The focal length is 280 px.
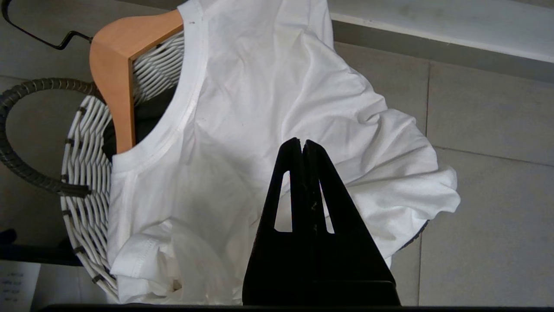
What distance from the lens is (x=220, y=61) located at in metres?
0.343

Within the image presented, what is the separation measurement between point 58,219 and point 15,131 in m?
0.222

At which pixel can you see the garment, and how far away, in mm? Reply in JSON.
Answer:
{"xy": [268, 86], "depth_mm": 351}

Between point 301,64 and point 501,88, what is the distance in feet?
2.301

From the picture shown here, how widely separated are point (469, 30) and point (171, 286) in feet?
2.580

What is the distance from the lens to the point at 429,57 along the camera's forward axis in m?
0.744

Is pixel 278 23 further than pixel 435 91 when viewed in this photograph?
No

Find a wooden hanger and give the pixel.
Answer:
(117, 56)

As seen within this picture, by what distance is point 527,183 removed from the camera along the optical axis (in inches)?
28.97

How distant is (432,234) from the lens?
0.718 metres

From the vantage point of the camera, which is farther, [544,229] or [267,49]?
[544,229]

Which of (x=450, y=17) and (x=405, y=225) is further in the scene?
(x=450, y=17)

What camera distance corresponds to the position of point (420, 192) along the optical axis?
24.6 cm

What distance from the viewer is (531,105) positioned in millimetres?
742

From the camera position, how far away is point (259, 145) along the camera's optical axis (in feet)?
1.127

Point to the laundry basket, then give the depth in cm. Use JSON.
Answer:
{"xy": [82, 164], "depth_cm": 34.3}

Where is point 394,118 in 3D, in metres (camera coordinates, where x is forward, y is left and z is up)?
(0.300, -0.128, 0.042)

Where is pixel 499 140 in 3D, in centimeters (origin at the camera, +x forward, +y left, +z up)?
(74.0, -60.4, 4.6)

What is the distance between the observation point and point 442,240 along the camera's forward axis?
719 millimetres

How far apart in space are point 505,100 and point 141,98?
0.890 metres
